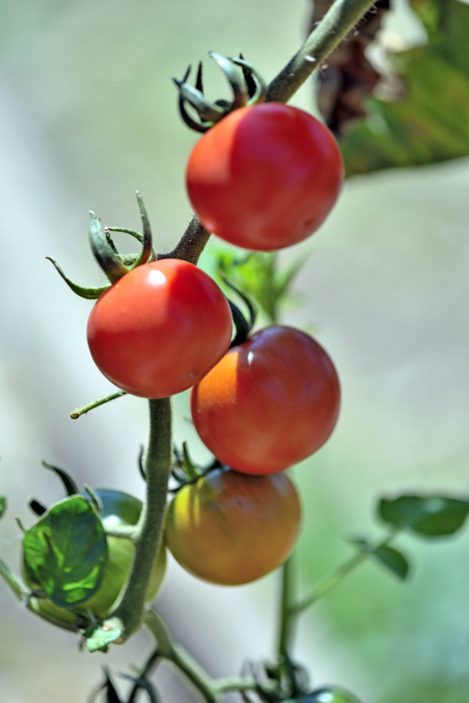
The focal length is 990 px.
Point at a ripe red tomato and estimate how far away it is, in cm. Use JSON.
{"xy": [265, 176], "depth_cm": 16.9}
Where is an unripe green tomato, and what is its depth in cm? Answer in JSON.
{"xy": [116, 560], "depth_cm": 23.7}
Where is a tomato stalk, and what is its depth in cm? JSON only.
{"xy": [143, 533], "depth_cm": 21.2}
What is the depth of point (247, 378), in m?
0.213
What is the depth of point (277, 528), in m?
0.237
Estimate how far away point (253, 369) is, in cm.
21.4
